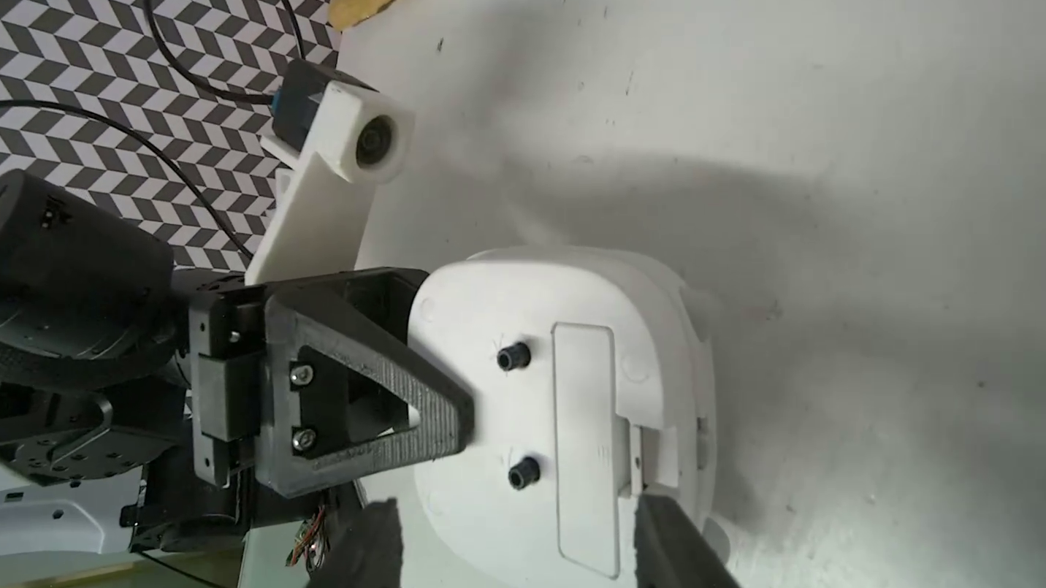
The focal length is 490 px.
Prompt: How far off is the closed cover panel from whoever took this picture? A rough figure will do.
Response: 5 in

